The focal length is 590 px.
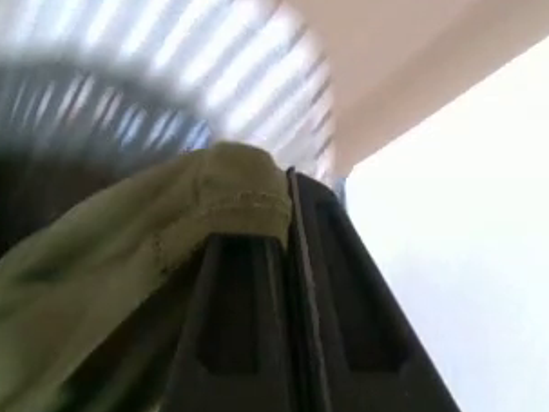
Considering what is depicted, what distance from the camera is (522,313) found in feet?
2.534

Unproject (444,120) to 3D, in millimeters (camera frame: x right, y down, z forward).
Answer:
(259, -130, 922)

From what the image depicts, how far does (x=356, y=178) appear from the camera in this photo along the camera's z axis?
1061mm

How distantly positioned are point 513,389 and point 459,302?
136 mm

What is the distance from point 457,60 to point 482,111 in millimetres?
82

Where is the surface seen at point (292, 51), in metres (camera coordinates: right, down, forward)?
(0.018, -0.154, 0.597)

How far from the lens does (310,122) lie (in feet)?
2.004

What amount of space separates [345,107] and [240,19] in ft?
1.376

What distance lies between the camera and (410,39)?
0.830 metres

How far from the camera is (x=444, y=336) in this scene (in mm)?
863

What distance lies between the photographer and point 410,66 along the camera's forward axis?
34.44 inches

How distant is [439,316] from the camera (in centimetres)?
87.4

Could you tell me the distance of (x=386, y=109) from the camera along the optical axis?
0.969 m

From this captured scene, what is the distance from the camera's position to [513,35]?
2.679 ft

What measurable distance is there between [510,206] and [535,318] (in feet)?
0.497

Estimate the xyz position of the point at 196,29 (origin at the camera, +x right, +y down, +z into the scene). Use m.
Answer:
(-0.076, -0.172, 0.576)
